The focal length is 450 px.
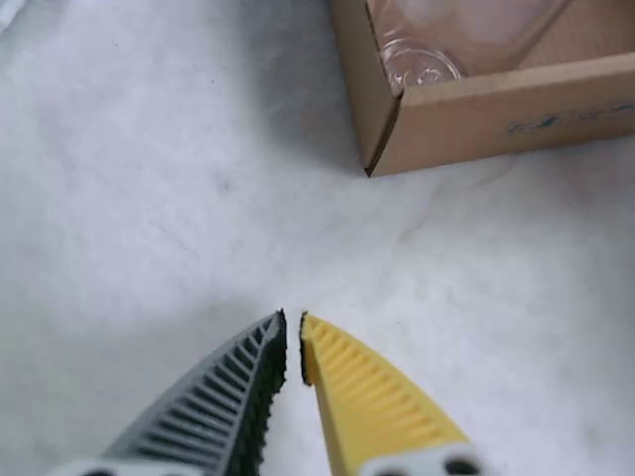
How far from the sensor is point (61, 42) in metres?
0.16

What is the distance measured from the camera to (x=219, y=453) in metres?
0.08

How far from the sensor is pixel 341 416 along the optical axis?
0.09m

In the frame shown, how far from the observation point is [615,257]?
0.514 ft

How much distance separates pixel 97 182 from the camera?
0.15m

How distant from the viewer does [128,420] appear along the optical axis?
13.8cm

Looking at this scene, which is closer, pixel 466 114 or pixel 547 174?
pixel 466 114

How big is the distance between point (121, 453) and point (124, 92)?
0.403 feet

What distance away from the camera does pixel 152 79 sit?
0.521 ft

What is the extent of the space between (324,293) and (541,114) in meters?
0.08

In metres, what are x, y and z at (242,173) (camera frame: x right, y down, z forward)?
(-0.026, -0.023, 0.155)

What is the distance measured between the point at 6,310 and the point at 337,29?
14.3 cm

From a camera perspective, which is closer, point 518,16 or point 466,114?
point 466,114

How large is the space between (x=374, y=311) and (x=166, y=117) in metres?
0.10

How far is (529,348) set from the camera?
14.9cm

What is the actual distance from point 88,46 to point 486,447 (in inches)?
7.51

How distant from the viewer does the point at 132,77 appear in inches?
6.23

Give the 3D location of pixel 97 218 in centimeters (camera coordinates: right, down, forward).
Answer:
(-7.3, -0.7, 14.9)

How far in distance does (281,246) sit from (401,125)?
59mm

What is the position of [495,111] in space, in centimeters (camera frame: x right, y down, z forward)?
(4.6, -3.3, 11.6)
